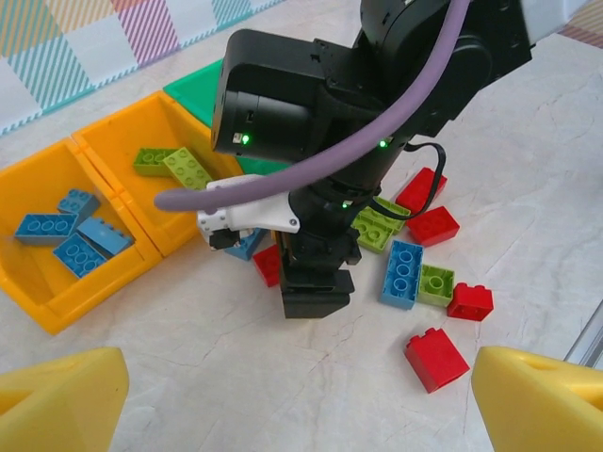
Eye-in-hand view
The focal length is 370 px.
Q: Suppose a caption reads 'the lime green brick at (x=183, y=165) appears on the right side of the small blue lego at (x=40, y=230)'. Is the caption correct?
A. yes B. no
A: A. yes
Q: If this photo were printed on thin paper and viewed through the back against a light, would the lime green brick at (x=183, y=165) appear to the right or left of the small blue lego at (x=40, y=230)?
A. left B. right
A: A. left
